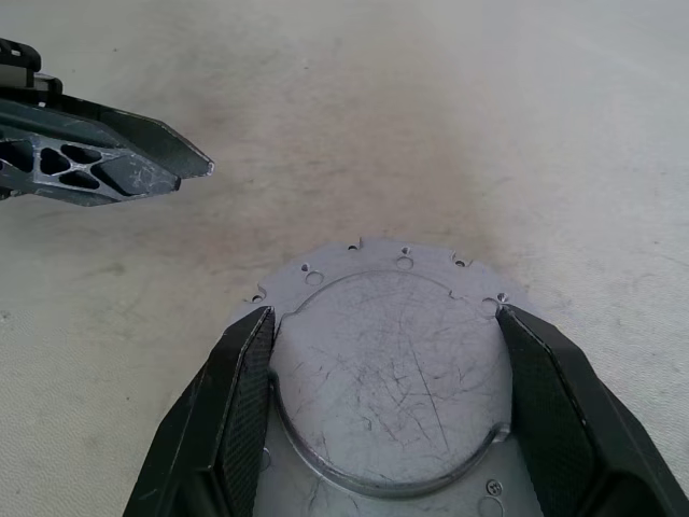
The camera sees the spot at column 97, row 263 at a depth of 5.7 in.
The range from the camera to the spot at column 277, row 190 is 6.4 in.
Measured from the camera, the spot at column 603, row 449 is 2.4 in away.
In this image, the depth of the spot at column 236, row 172 is roughly 6.7 in.
The z-distance from the camera to the spot at column 184, row 46 is 9.2 in.
As far as I can tell, the spot at column 239, row 281 is 5.4 in from the camera.
